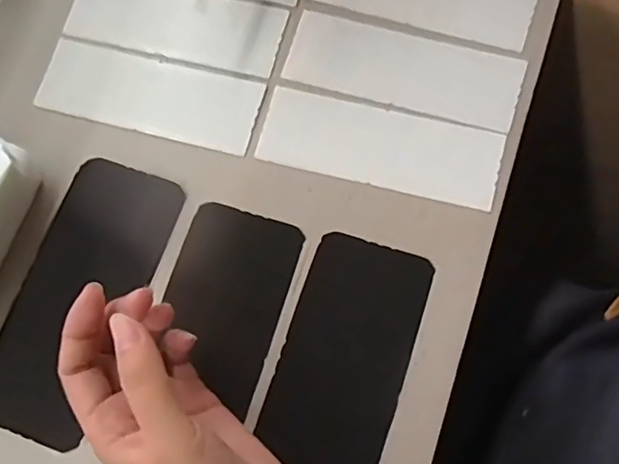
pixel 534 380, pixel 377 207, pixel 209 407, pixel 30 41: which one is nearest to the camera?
pixel 209 407

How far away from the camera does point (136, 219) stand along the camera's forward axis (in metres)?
0.346

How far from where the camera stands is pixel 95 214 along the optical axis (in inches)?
13.69

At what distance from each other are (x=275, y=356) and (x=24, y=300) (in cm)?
16.1

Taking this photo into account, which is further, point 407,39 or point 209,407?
point 407,39

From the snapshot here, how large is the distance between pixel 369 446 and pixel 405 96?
0.217 meters

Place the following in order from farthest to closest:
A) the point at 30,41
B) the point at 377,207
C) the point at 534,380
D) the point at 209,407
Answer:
the point at 534,380 > the point at 30,41 > the point at 377,207 > the point at 209,407

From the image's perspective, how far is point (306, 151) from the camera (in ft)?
1.178

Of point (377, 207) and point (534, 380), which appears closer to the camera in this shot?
point (377, 207)

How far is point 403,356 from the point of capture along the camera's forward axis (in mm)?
321

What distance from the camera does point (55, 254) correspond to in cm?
34.1

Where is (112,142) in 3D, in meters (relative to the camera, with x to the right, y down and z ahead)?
(-0.128, -0.057, 0.359)

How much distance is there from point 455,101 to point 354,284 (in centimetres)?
13.4

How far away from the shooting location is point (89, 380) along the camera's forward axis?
0.807 ft

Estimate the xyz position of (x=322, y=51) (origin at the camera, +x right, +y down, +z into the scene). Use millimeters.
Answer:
(8, -118, 378)

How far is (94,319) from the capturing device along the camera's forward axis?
0.244m

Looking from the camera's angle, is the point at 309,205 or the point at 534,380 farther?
the point at 534,380

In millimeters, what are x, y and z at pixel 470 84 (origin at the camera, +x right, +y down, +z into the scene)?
(101, -93, 369)

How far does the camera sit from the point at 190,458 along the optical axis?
0.217 meters

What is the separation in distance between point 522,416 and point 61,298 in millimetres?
338

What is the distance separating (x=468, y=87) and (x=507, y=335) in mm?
225

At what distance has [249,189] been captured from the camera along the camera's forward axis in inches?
13.79

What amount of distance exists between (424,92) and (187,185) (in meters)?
0.162
